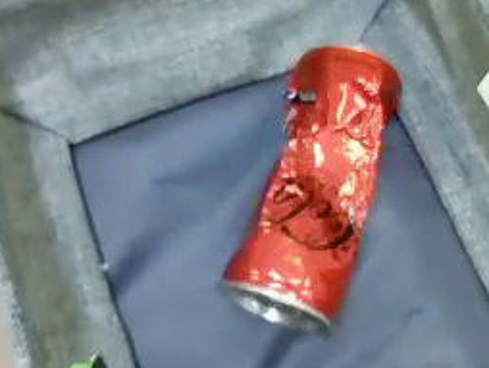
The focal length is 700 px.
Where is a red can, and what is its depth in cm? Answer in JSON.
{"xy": [289, 274], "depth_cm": 28.0}
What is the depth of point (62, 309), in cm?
28.9
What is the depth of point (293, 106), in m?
0.319
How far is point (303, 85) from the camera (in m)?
0.321
